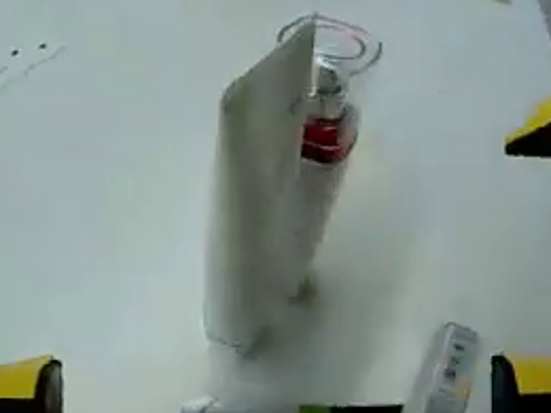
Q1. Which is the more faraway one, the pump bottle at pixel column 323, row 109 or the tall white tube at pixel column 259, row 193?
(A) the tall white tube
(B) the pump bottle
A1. (B)

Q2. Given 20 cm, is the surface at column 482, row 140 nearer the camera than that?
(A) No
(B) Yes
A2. (A)

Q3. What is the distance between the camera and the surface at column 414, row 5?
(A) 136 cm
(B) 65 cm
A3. (B)

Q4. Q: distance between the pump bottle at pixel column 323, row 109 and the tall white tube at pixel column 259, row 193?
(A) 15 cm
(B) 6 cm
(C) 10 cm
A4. (B)

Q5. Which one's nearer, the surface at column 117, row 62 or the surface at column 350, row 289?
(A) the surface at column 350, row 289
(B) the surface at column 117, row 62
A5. (A)

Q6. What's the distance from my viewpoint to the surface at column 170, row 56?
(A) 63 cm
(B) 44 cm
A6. (B)

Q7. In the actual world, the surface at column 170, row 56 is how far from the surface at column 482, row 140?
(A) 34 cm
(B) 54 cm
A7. (A)

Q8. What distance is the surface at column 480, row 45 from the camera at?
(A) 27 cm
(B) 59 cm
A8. (B)

